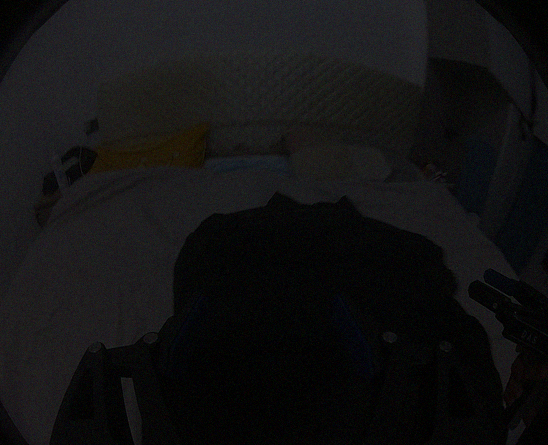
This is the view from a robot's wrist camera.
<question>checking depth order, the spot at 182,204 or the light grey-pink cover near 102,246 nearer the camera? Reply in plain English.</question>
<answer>The light grey-pink cover near 102,246.</answer>
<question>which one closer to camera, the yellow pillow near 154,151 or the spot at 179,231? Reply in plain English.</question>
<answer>The spot at 179,231 is in front.</answer>
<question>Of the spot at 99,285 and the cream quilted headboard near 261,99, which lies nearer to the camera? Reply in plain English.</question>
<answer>The spot at 99,285 sits closer.</answer>
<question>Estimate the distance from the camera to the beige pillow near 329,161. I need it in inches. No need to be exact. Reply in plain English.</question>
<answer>Depth: 29 in.</answer>
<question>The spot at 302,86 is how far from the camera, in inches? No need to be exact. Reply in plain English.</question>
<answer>Looks like 30 in.</answer>
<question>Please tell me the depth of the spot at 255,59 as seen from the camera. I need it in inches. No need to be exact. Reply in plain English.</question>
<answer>I'd estimate 26 in.</answer>
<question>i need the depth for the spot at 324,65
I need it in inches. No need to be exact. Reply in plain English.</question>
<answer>Maybe 27 in.</answer>
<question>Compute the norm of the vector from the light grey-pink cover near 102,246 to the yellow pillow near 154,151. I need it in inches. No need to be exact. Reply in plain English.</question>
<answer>approx 21 in</answer>
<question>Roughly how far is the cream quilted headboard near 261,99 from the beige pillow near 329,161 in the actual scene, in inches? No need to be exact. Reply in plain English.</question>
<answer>17 in</answer>
